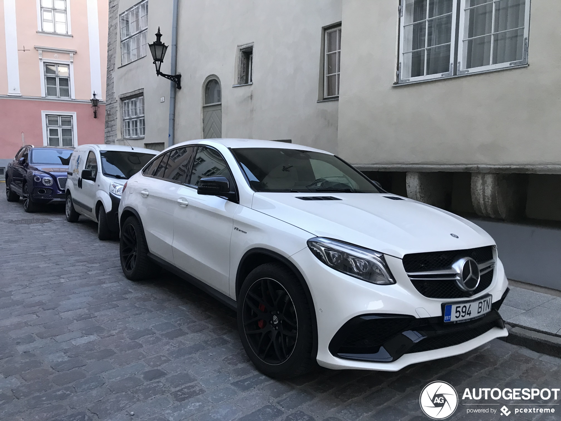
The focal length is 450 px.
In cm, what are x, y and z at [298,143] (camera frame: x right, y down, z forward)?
(39, -143, 957)

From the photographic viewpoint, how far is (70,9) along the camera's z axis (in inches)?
971

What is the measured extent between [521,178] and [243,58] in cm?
756

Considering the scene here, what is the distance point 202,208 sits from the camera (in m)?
4.01

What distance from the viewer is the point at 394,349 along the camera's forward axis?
104 inches

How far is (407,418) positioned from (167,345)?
194 cm

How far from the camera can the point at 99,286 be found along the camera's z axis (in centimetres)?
523

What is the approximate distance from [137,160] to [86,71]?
19743 millimetres

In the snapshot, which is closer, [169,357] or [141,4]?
[169,357]

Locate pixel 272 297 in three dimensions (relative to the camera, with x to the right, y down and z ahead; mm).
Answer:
(-57, 597, 3090)

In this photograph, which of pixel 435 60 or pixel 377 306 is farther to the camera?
pixel 435 60

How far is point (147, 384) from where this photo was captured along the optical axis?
119 inches

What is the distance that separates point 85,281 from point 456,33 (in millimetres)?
5797

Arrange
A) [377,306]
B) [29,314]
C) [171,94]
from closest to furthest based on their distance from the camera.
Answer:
[377,306] → [29,314] → [171,94]

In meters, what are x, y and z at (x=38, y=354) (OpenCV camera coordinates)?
(-1.86, 1.11, 3.45)

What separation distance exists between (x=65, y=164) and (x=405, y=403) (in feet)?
36.4

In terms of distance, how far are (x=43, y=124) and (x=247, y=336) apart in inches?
987

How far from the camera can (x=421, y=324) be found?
2703 millimetres

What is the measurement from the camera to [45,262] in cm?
634

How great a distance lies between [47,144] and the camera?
2448 centimetres

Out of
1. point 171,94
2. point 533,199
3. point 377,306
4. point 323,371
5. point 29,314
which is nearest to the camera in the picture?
point 377,306

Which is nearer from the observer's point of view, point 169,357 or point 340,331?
point 340,331

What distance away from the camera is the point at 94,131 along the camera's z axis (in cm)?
2573
